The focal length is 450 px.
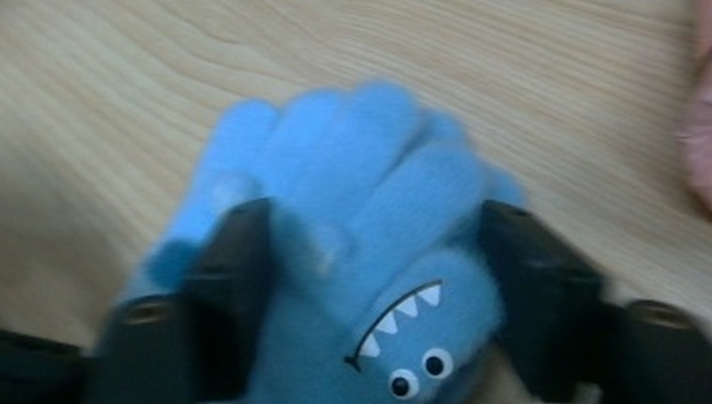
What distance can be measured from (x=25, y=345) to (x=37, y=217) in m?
0.083

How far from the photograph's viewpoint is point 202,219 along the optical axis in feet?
0.303

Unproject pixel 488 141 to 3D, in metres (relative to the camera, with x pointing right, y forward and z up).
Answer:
(0.037, 0.127, 0.017)

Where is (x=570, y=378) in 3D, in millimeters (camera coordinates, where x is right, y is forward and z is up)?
(35, 73, -29)

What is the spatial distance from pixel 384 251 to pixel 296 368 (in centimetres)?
3.1

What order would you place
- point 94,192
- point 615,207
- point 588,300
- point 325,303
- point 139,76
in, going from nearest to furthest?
point 588,300 → point 325,303 → point 615,207 → point 94,192 → point 139,76

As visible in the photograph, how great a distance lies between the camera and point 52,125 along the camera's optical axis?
0.503 feet

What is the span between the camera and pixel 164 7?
17.4 centimetres

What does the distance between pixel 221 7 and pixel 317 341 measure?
0.453ft

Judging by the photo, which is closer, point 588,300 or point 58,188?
point 588,300

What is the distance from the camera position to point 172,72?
0.157 m

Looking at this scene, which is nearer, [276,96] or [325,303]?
[325,303]

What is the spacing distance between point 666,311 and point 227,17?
0.161 metres

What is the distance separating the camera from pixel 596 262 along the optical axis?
108mm

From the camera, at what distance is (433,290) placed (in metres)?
0.093

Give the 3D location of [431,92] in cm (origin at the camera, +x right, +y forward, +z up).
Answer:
(2.3, 13.7, 3.3)

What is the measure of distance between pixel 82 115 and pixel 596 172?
166 mm

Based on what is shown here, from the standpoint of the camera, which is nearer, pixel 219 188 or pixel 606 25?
pixel 219 188

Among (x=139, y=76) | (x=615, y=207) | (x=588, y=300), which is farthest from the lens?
(x=139, y=76)

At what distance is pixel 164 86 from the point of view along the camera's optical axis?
0.506ft

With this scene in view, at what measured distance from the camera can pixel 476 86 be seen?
136mm

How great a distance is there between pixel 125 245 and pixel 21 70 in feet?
0.334

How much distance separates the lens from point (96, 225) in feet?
0.431
